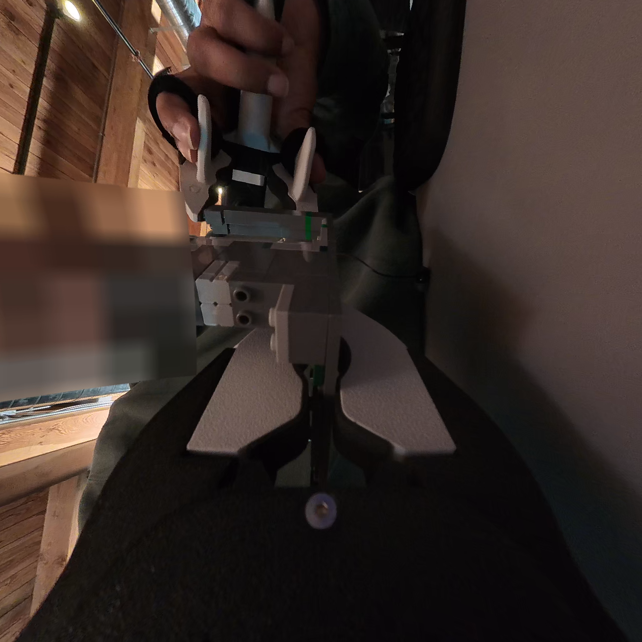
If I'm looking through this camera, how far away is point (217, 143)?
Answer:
roughly 196 millimeters
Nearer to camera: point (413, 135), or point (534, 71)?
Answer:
point (534, 71)
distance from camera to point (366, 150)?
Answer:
roughly 429 millimeters
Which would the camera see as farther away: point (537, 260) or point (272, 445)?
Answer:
point (537, 260)
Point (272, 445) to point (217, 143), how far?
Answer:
roughly 215 millimeters
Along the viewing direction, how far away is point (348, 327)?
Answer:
roughly 106 millimeters
